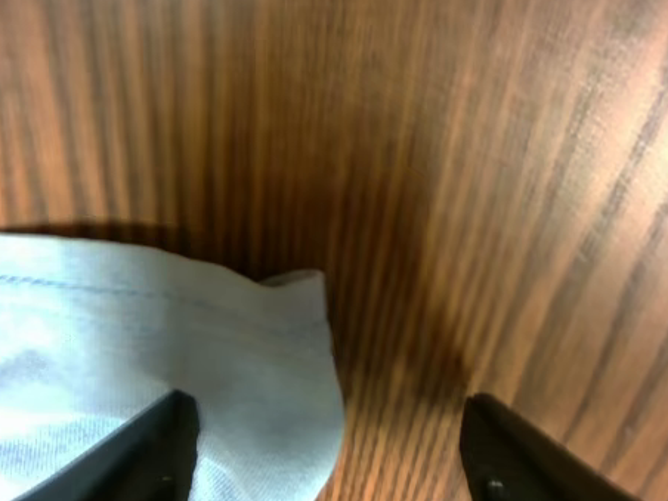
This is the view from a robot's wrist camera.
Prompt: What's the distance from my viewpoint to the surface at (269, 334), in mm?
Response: 94 mm

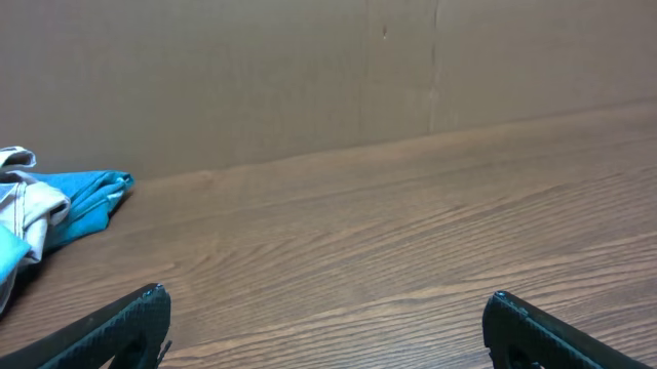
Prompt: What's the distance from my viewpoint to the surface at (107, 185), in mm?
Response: 490 mm

